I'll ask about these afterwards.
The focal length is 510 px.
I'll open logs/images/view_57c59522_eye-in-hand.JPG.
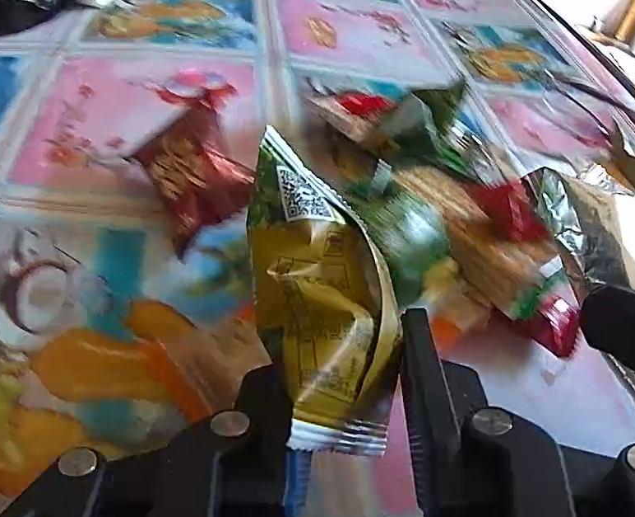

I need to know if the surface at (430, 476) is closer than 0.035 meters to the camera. No.
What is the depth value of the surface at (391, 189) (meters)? ~0.179 meters.
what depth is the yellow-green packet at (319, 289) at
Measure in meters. ~0.102 meters.
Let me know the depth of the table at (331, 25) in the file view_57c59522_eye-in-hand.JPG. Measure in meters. ~0.381 meters.
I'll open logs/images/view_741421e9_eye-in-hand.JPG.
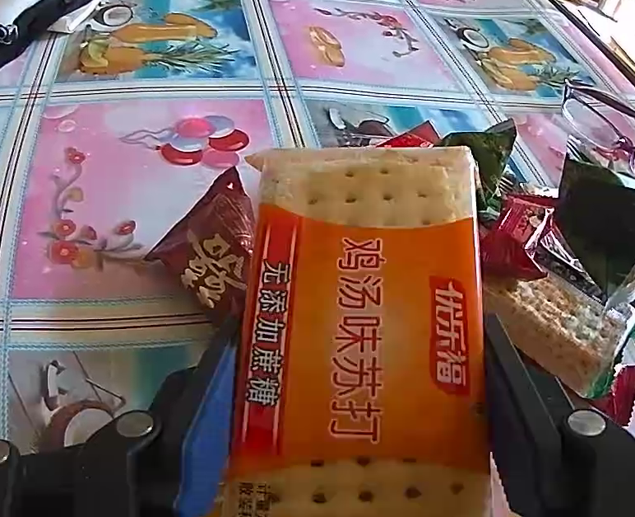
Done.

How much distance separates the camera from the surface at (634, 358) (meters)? ~0.222 meters.
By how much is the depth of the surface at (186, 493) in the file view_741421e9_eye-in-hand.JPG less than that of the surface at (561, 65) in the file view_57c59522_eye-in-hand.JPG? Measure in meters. 0.343 meters.
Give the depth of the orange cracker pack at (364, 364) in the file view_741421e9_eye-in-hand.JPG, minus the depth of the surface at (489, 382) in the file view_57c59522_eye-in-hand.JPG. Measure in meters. -0.091 meters.
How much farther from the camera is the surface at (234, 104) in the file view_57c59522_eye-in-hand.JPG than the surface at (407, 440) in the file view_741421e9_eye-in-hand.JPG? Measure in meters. 0.184 meters.
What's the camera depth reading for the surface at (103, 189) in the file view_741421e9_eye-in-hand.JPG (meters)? ~0.219 meters.
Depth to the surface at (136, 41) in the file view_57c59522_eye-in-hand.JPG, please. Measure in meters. ~0.307 meters.
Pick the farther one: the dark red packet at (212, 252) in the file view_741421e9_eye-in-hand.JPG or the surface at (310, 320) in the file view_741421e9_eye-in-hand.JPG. The dark red packet at (212, 252) in the file view_741421e9_eye-in-hand.JPG.
